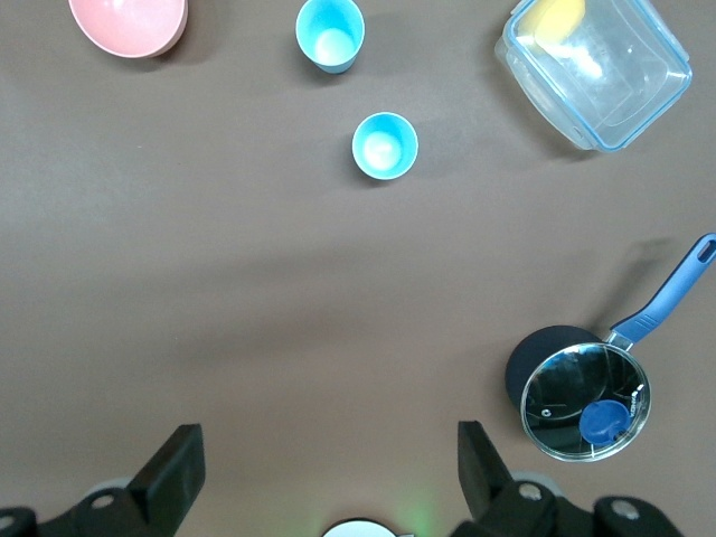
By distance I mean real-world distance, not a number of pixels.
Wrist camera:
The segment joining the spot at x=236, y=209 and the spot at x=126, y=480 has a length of 47.0 cm.
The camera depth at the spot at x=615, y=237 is 60.2 cm.
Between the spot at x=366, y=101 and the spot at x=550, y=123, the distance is 24.8 cm.
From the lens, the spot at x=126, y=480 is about 68.1 cm away.
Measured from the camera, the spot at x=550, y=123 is 57.4 cm away.
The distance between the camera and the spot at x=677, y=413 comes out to 65.2 cm.
